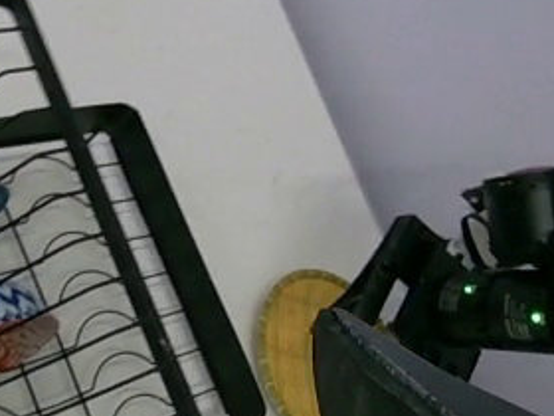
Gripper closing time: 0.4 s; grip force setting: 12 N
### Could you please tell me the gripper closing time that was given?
The gripper closing time is 0.4 s.

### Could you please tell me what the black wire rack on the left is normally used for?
It is normally used for holding dishes while they drain and dry.

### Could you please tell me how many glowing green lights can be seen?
There are two glowing green lights.

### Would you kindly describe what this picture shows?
A black wire rack with a few colourful items in it stands on a white surface beside a round yellowish-brown disc, with black robotic equipment at the lower right.

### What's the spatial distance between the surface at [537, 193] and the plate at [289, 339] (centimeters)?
Somewhere around 29.3 cm.

